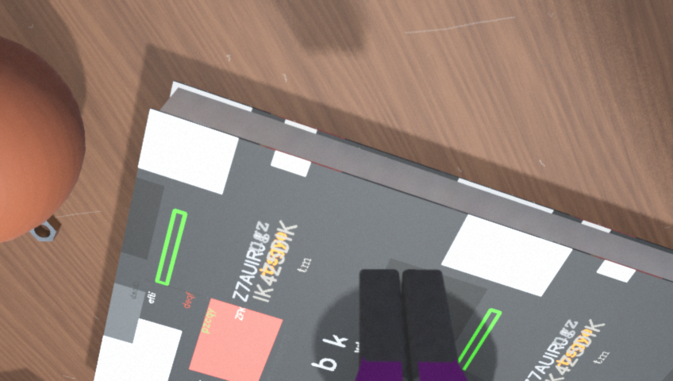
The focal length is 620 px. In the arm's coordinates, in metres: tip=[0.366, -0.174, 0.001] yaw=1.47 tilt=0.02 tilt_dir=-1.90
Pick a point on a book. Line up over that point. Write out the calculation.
Book: pixel (328, 208)
Going straight down, the gripper lands at: (392, 146)
Error right in the image: about -0.021 m
Error up in the image: about -0.010 m
Image right, in the arm's axes = (cos(yaw), sin(yaw)) = (cos(1.47), sin(1.47)) = (0.101, 0.995)
Image up, in the arm's axes = (-sin(yaw), cos(yaw)) = (-0.995, 0.101)
Move = error right * image right + error up * image up = -0.021 * (0.101, 0.995) + (-0.010) * (-0.995, 0.101) = (0.008, -0.022) m
Goal = tip + move = (0.366, -0.174) + (0.008, -0.022) = (0.374, -0.196) m
Distance to move = sqrt(0.008^2 + (-0.022)^2) = 0.023 m
Lined up already (within 0.02 m)? 0.023 >= 0.02, so no
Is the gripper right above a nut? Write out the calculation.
Nut: pixel (45, 233)
Going straight down, the gripper lands at: (392, 146)
Error right in the image: about -0.136 m
Error up in the image: about -0.039 m
Image right, in the arm's axes = (cos(yaw), sin(yaw)) = (cos(1.47), sin(1.47)) = (0.101, 0.995)
Image up, in the arm's axes = (-sin(yaw), cos(yaw)) = (-0.995, 0.101)
Move = error right * image right + error up * image up = -0.136 * (0.101, 0.995) + (-0.039) * (-0.995, 0.101) = (0.025, -0.139) m
Goal = tip + move = (0.366, -0.174) + (0.025, -0.139) = (0.391, -0.313) m
Distance to move = sqrt(0.025^2 + (-0.139)^2) = 0.141 m
Lined up (within 0.02 m)? 0.141 >= 0.02, so no
